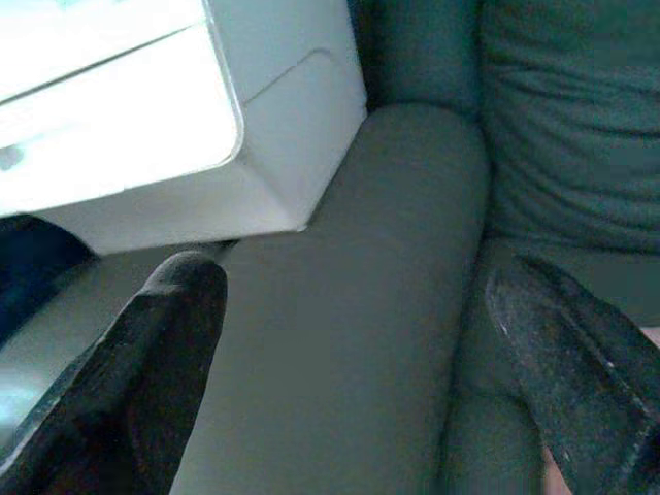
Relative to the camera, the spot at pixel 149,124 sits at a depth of 0.28 m.
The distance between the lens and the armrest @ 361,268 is 0.36 m.
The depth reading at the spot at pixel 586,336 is 0.07 m.
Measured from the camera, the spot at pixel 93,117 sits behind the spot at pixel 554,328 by 0.22 m.
